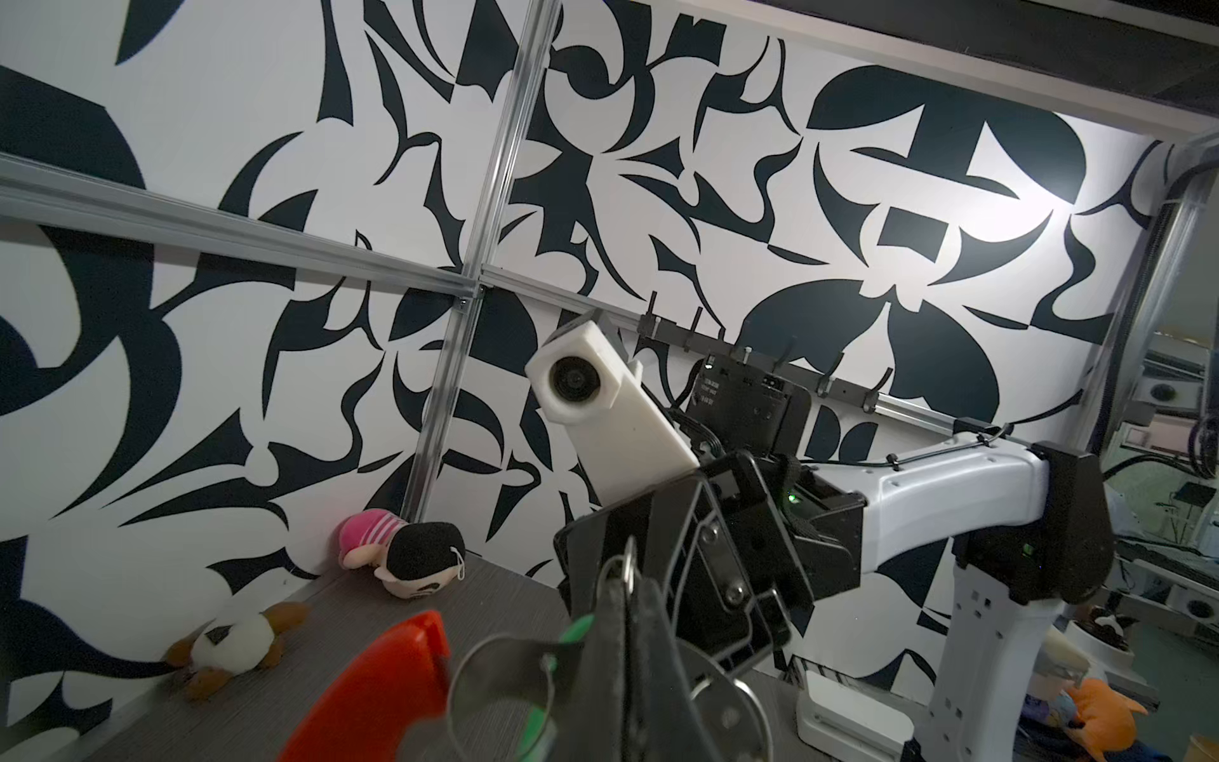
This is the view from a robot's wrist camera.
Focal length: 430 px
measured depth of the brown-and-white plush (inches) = 16.9
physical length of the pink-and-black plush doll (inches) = 7.1
